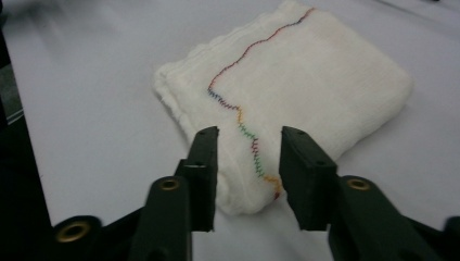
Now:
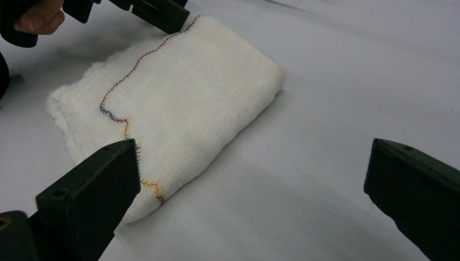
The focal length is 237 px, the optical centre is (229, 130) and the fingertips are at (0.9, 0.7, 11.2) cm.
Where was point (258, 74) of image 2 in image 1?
[387, 84]
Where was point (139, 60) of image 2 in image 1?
[249, 48]
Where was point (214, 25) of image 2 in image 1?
[331, 22]
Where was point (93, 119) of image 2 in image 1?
[203, 100]
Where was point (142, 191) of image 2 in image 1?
[263, 185]
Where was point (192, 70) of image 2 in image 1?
[310, 67]
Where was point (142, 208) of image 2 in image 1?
[262, 201]
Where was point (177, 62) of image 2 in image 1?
[292, 56]
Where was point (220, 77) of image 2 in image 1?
[342, 80]
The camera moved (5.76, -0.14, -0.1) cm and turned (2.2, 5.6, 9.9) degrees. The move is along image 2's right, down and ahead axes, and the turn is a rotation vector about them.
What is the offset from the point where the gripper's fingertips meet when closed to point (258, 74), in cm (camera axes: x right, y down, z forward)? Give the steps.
Same point in image 1: (387, 84)
Lens distortion: small
Without the rotation = (387, 84) rotated by (-2.2, -5.6, -9.9) degrees = (346, 73)
Parallax in x = 346 - 258 = 88 px
Pixels from centre = 346 - 229 = 117 px
Depth = (focal length × move right - pixels from centre × move ahead) / parallax = (237 × 5.76 - 117 × (-0.1)) / 88 = (1365.12 - (-11.7)) / 88 = 1376.82 / 88 = 15.6 cm
Right of the camera = (x - centre x) × depth / focal length = (258 - 229) × 15.6 / 237 = 1.9 cm
Down from the camera = (y - centre y) × depth / focal length = (74 - 130) × 15.6 / 237 = -3.7 cm
From the fingertips = (right, down, depth) - fingertips = (1.9, -3.7, 15.6) - (0.9, 0.7, 11.2) = (1.0, -4.4, 4.4) cm
Between the fingers? no
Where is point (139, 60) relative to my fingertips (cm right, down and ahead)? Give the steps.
Same point in image 1: (249, 48)
Lens distortion: small
Without the rotation = (249, 48) rotated by (-2.2, -5.6, -9.9) degrees = (212, 58)
Parallax in x = 212 - 139 = 73 px
Pixels from centre = 212 - 229 = -17 px
Depth = (focal length × move right - pixels from centre × move ahead) / parallax = (237 × 5.76 - (-17) × (-0.1)) / 73 = (1365.12 - 1.7) / 73 = 1363.42 / 73 = 18.7 cm
Right of the camera = (x - centre x) × depth / focal length = (139 - 229) × 18.7 / 237 = -7.1 cm
Down from the camera = (y - centre y) × depth / focal length = (60 - 130) × 18.7 / 237 = -5.5 cm
From the fingertips = (right, down, depth) - fingertips = (-7.1, -5.5, 18.7) - (0.9, 0.7, 11.2) = (-8.0, -6.2, 7.5) cm
Between the fingers? no
